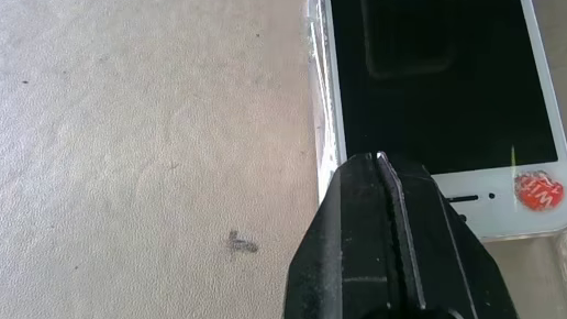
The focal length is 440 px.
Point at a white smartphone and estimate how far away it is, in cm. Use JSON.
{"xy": [440, 80], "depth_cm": 11.3}
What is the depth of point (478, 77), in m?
0.112
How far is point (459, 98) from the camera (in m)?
0.111
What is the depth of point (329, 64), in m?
0.119
